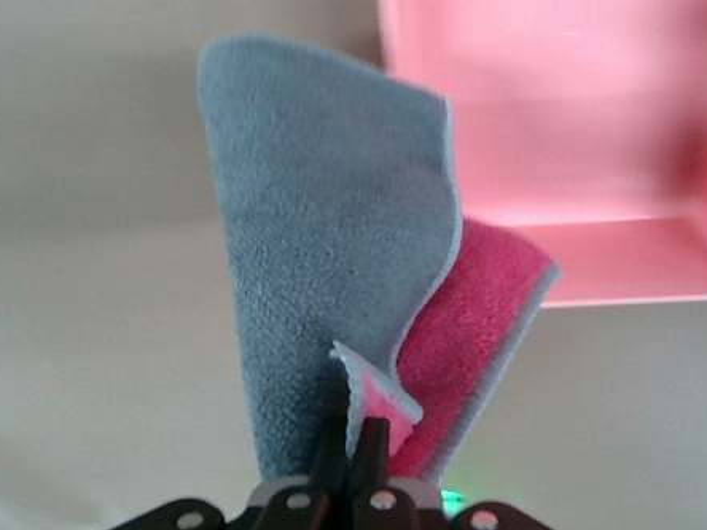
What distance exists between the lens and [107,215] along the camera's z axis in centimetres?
53.0

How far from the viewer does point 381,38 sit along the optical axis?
0.43m

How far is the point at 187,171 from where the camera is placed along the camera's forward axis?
1.641ft

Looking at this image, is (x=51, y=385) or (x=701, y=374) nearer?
(x=701, y=374)

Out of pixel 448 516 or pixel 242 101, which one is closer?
pixel 448 516

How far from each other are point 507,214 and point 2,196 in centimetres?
41.8

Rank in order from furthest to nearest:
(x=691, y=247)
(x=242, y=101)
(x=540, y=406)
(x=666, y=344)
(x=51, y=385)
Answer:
(x=51, y=385) > (x=540, y=406) > (x=666, y=344) > (x=691, y=247) > (x=242, y=101)

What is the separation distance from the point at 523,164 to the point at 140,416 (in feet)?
1.50

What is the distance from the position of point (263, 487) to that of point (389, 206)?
9.3cm

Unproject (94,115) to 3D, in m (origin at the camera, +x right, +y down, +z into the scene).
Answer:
(-0.198, -0.116, 0.482)

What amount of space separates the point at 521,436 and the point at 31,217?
1.645ft

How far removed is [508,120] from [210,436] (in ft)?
1.46

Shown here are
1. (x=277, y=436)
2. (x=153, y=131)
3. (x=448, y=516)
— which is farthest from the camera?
(x=153, y=131)

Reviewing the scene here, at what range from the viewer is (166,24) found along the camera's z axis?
1.444ft

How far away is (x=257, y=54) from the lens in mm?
193

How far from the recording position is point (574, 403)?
0.60 m

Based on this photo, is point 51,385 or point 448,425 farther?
point 51,385

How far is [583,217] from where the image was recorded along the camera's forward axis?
1.608 ft

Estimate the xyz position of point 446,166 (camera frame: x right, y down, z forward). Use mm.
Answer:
(31, -33, 204)

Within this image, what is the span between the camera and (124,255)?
0.55m

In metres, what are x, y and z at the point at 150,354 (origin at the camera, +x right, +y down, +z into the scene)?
(-0.192, 0.084, 0.608)

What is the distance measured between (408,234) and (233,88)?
0.07 metres

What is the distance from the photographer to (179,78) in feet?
1.51
